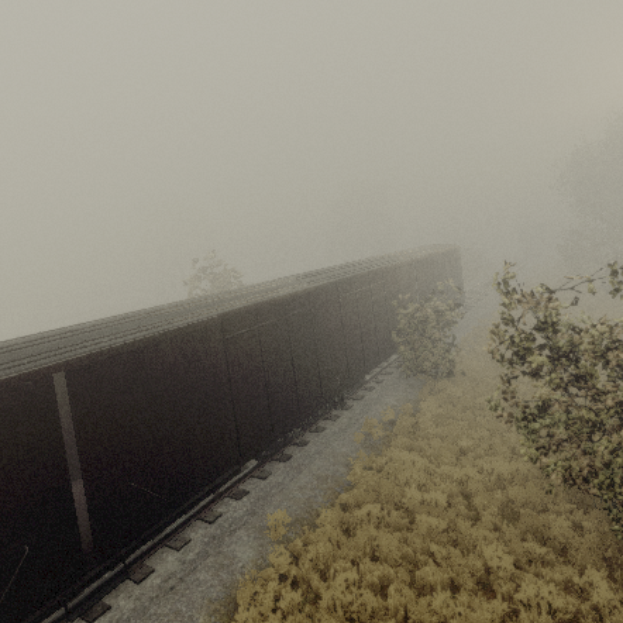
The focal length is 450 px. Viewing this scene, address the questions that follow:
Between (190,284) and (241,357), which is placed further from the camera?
(190,284)

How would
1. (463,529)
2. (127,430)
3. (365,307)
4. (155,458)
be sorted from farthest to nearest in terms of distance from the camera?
1. (365,307)
2. (463,529)
3. (155,458)
4. (127,430)

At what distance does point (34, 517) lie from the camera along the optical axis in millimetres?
6547

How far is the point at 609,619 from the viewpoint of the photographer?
7.99 meters

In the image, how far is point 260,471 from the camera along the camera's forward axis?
1270 cm

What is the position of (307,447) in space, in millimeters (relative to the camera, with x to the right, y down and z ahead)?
(-192, 4107, 14050)

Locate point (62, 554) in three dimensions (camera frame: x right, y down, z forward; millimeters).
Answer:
(-3910, 3794, 6925)

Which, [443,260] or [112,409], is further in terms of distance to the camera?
[443,260]

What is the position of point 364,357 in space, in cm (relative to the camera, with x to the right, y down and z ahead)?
(181, 163, 1673)

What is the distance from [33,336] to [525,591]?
10.1 m

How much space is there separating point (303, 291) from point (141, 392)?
6.20m

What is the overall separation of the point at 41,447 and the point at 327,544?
6.05m

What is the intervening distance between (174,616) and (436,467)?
26.2 feet

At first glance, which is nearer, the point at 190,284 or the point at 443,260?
the point at 443,260

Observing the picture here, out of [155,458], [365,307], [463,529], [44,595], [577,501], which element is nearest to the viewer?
[44,595]

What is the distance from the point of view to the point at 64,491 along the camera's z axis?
22.8ft

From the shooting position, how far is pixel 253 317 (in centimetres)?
1127

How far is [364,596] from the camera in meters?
8.44

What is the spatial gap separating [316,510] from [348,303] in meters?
6.96

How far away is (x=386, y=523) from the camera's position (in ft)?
36.3

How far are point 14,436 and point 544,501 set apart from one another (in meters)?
10.9
